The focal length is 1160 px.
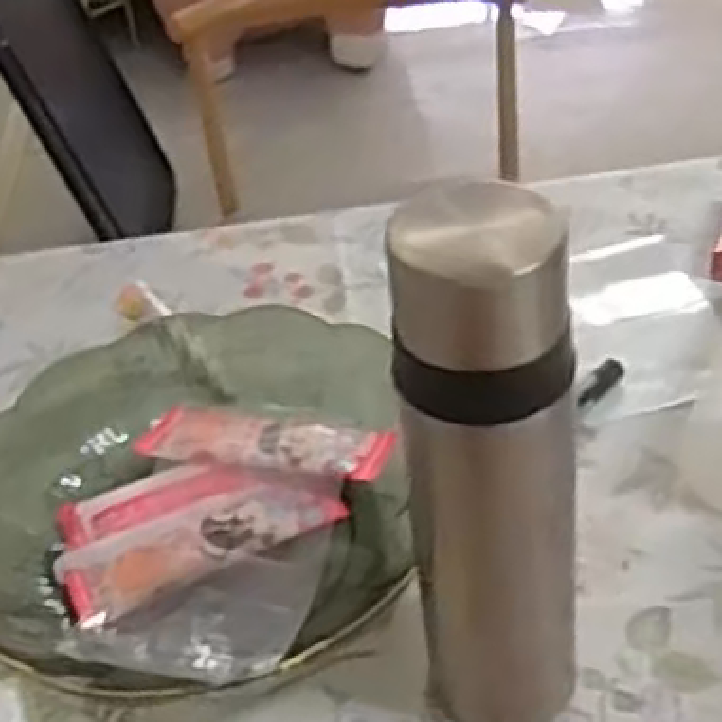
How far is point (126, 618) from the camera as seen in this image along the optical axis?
1.790ft

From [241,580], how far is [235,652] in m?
0.044

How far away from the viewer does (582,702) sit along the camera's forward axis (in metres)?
0.502

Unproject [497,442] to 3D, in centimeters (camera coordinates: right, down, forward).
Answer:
(4.8, 2.9, 40.9)

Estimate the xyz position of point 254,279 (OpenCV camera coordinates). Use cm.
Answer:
(-6.9, -5.4, 76.2)

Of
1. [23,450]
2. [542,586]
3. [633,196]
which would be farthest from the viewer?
[633,196]

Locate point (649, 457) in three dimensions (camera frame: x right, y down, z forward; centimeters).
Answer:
(15.4, 5.2, 61.2)

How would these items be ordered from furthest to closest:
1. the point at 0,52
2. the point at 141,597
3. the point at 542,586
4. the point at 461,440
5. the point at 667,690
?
the point at 0,52, the point at 141,597, the point at 667,690, the point at 542,586, the point at 461,440

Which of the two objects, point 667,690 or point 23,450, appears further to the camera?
point 23,450

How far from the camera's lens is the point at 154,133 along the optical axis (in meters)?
2.277

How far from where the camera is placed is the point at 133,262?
0.790m

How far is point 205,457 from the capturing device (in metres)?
0.609

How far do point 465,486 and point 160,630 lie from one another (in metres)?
0.192

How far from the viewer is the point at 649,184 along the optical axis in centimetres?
81.1

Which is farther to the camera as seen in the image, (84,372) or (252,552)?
(84,372)

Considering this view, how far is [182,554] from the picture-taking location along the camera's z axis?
57.3 centimetres

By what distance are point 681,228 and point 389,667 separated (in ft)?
1.273

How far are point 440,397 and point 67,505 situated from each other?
0.958 ft

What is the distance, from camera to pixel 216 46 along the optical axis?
2669 millimetres

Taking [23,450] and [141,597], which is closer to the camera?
[141,597]

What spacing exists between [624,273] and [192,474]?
0.999ft

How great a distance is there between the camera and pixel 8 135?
228.3cm

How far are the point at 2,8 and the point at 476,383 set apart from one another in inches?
70.90
